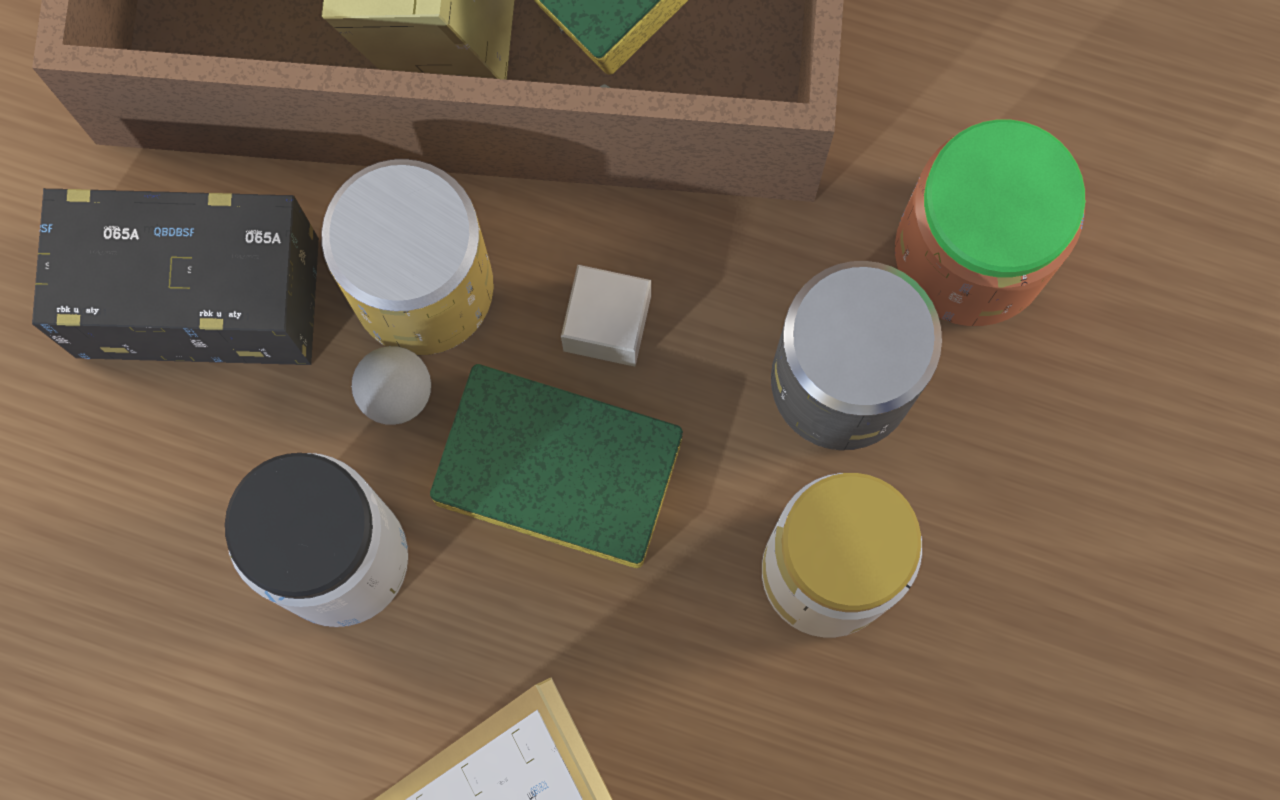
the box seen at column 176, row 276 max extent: 138 millimeters
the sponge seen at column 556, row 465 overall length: 112 millimeters
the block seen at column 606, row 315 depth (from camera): 1069 millimeters
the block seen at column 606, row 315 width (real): 39 millimeters
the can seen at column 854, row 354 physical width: 71 millimeters
